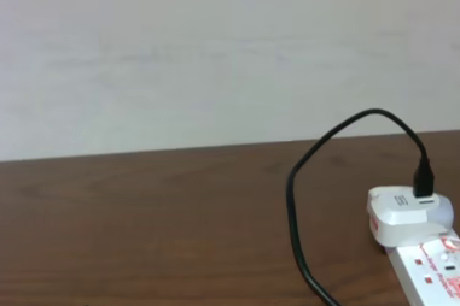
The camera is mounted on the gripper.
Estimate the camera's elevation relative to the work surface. ~24 centimeters
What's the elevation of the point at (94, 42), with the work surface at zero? ~17 centimeters
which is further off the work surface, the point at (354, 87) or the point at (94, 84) the point at (94, 84)
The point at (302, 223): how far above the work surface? ~0 centimeters
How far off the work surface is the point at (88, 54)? ~15 centimeters
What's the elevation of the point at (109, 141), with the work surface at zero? ~2 centimeters
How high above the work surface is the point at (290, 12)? ~19 centimeters
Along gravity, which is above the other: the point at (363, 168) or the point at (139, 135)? the point at (139, 135)
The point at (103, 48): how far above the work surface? ~16 centimeters
